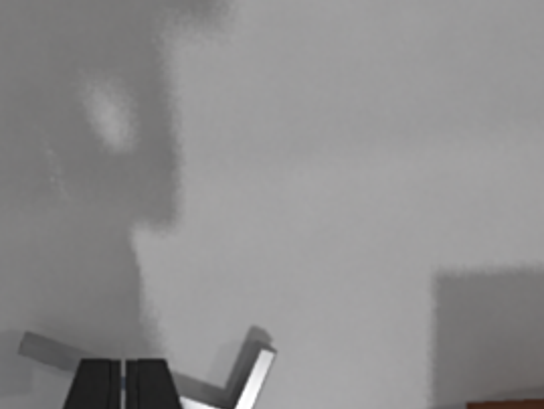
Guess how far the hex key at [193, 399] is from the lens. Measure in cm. That's 15.6 cm.
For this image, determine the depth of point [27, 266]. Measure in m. I'd say 0.146 m.
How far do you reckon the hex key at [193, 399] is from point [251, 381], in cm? 1.4 cm or so.
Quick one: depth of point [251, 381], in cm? Maybe 15.8 cm.
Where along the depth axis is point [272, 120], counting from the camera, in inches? It's about 6.0 in away.
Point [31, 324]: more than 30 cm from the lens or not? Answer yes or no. No.
